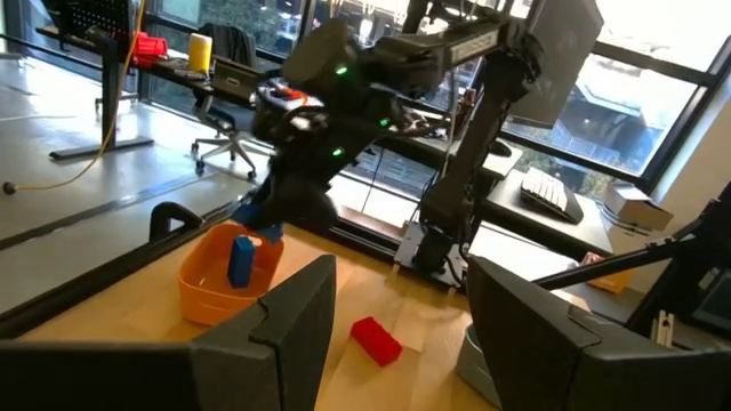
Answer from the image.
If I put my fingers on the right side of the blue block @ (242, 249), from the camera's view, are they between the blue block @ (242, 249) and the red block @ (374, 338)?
Yes
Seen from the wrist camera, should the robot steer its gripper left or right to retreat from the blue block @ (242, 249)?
Right
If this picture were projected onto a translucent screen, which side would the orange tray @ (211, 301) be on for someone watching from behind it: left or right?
Right
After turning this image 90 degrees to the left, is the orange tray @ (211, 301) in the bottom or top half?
Bottom
